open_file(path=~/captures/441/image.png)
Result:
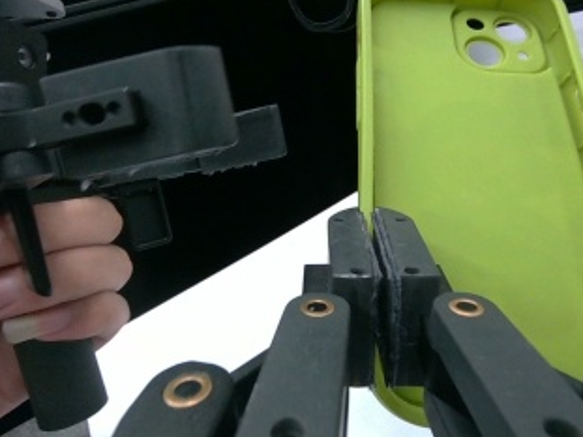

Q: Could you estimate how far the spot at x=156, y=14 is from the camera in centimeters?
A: 109.0 cm
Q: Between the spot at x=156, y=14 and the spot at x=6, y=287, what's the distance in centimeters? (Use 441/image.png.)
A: 113.3 cm
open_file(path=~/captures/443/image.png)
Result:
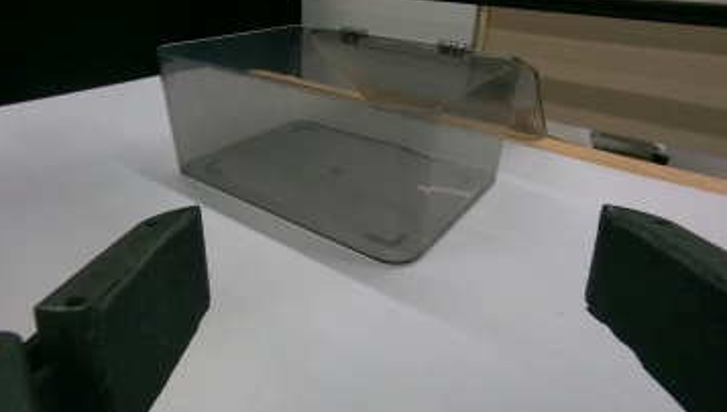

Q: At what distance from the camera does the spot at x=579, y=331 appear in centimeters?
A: 22.8 cm
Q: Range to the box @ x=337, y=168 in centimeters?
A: 25.8 cm
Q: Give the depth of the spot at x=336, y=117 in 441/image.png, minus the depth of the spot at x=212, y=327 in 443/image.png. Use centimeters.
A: 125.1 cm
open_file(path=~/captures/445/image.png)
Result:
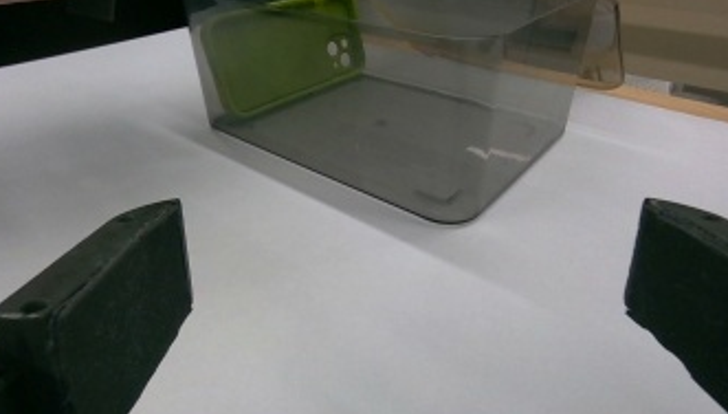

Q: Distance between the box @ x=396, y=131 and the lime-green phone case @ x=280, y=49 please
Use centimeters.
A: 8.7 cm
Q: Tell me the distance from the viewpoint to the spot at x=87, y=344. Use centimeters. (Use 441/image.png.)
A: 16.0 cm
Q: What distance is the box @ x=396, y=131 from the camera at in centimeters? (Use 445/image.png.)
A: 24.3 cm
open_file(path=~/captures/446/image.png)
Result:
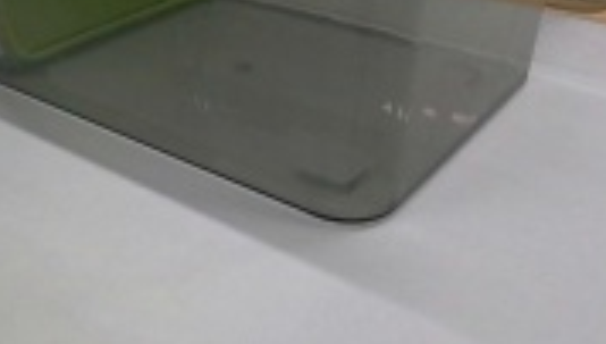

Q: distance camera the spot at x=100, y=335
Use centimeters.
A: 20.9 cm
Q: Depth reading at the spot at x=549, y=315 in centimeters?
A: 22.8 cm
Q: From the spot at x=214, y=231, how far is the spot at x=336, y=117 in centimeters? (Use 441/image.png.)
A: 60.0 cm
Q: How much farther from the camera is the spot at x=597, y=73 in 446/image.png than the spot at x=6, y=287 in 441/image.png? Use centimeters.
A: 23.5 cm
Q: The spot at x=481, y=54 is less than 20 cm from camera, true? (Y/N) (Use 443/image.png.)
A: N
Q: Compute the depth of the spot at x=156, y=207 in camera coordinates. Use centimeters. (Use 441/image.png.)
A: 19.1 cm
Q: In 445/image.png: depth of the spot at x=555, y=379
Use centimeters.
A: 17.8 cm
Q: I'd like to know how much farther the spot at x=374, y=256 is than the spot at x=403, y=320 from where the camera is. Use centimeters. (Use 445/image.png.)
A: 3.4 cm
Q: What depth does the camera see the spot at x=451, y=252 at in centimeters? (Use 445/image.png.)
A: 23.9 cm
